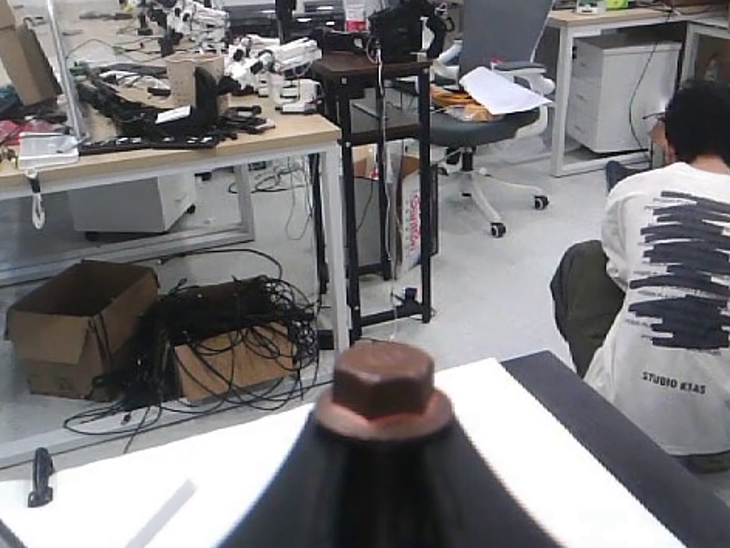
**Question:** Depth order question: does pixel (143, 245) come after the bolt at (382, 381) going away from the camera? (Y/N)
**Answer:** Y

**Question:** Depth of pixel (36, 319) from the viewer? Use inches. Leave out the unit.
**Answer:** 81.0

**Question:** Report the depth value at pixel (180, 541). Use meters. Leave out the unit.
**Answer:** 0.682

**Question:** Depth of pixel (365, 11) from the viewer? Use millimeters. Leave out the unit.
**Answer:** 2235

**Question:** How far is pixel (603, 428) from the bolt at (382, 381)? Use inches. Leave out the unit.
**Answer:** 29.6

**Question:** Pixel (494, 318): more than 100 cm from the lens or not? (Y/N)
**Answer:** Y

